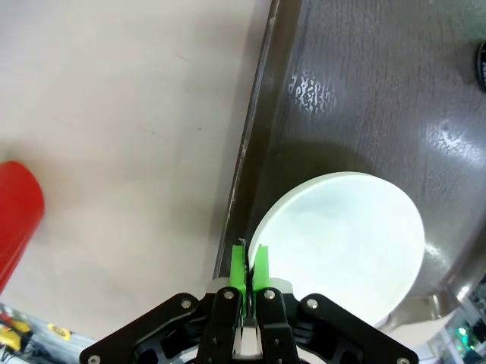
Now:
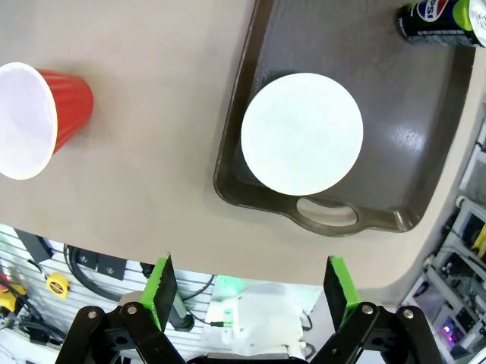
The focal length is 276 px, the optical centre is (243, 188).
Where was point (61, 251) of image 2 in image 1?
hidden
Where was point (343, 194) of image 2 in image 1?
hidden
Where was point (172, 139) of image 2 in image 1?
[150, 245]
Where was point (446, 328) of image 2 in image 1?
[462, 333]
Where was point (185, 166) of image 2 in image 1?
[172, 275]
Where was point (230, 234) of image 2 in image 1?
hidden
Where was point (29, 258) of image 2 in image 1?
hidden
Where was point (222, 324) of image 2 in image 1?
out of view
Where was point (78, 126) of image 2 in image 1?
[23, 243]
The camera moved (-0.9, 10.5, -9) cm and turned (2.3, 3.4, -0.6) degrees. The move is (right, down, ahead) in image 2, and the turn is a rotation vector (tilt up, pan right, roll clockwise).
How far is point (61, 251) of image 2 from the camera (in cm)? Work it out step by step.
In image 1: hidden, so can't triangulate
Depth by eye ~ 50.3 cm
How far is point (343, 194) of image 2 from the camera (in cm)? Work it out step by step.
In image 1: hidden, so can't triangulate
Depth by eye ~ 32.9 cm
